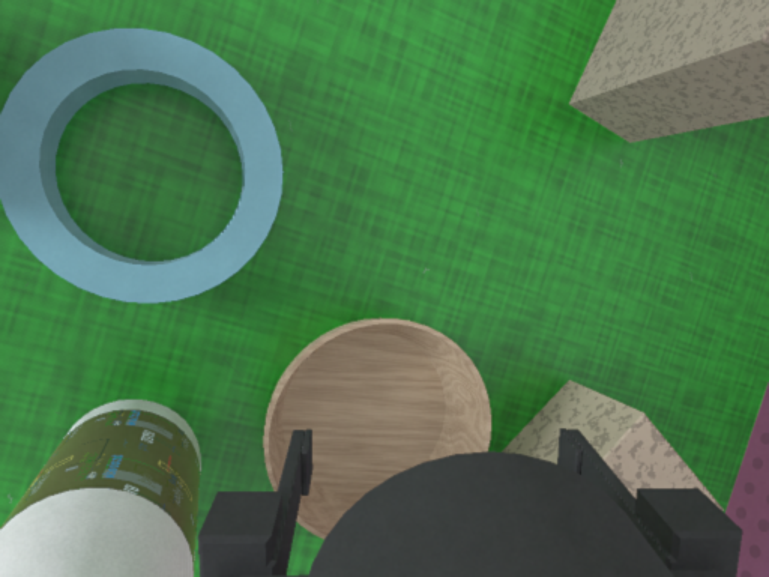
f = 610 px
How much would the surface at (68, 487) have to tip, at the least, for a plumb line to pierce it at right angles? 90 degrees.
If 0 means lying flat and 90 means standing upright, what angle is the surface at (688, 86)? 90 degrees.
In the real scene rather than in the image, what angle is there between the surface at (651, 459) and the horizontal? 0 degrees.
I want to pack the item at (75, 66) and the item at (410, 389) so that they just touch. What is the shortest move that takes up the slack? 4.3 centimeters.
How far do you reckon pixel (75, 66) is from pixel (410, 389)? 19.8 centimeters.
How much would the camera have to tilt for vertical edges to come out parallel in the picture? 74 degrees.
